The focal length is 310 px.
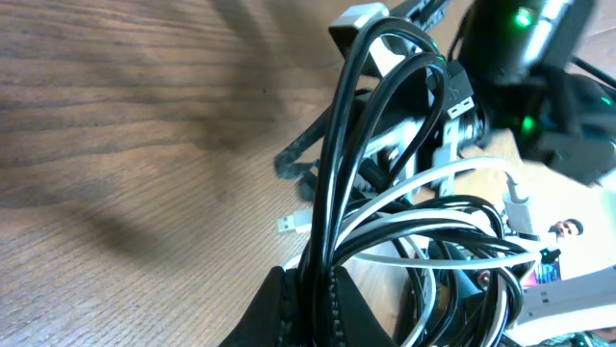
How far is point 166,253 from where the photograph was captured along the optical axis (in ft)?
0.605

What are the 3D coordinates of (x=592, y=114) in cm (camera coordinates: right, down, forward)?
(19.2, -4.0, 21.0)

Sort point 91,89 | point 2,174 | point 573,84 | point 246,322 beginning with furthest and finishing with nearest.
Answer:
1. point 573,84
2. point 91,89
3. point 2,174
4. point 246,322

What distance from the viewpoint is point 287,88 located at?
13.44 inches

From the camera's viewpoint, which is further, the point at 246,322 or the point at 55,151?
the point at 55,151

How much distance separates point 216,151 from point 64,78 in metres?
0.100

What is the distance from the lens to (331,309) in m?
0.074

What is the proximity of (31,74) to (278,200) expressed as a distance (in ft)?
0.631

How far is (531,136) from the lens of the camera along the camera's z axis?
0.748 feet

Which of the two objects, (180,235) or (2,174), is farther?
(180,235)

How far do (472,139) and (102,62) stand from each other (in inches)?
9.51

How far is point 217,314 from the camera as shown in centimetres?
20.8

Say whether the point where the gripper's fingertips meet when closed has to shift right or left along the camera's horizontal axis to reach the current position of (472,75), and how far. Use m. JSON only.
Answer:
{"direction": "right", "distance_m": 0.120}

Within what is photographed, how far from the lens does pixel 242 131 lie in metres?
0.263

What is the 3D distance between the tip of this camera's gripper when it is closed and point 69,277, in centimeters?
11.9

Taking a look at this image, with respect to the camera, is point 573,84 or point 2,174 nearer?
point 2,174

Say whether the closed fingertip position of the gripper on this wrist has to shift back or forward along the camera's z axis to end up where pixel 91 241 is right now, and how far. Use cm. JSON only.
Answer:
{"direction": "forward", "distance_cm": 5.6}

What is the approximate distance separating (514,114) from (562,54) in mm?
48

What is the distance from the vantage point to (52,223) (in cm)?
13.9

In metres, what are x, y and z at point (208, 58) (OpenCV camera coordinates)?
(-0.080, -0.090, 0.243)

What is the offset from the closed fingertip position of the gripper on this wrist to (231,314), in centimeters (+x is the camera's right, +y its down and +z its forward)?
(-5.5, 6.5, 12.3)

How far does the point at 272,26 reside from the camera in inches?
13.27

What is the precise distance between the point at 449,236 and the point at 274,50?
27.6 cm

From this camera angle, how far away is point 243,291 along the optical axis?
23.3 cm

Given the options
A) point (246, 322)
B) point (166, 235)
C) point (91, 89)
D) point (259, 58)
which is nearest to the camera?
point (246, 322)

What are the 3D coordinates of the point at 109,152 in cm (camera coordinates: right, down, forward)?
(-10.8, -1.1, 16.6)

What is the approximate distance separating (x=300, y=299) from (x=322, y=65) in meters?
0.400
